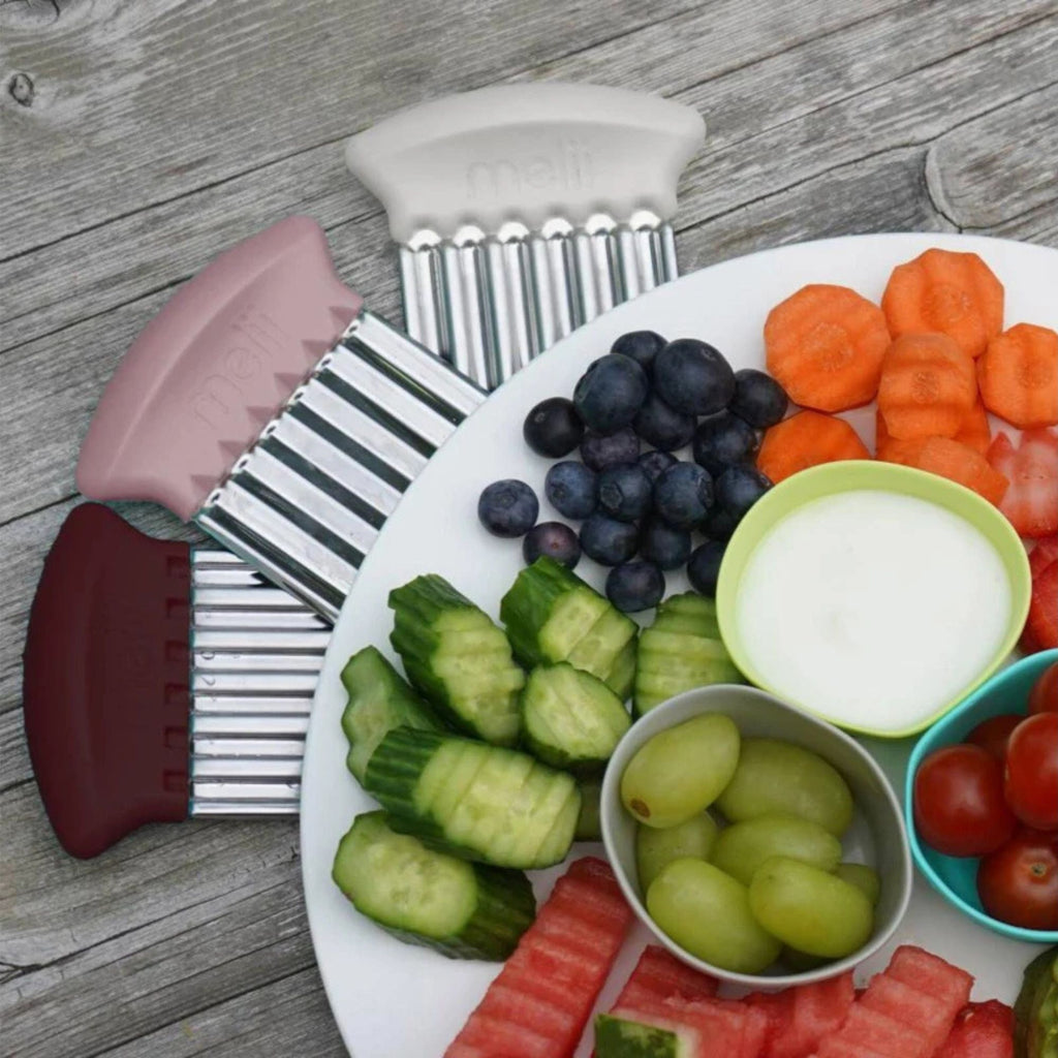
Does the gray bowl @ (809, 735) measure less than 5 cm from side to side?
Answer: No.
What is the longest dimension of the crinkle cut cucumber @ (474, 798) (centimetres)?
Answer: 4.9
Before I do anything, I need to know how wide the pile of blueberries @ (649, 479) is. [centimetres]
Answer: 7.5
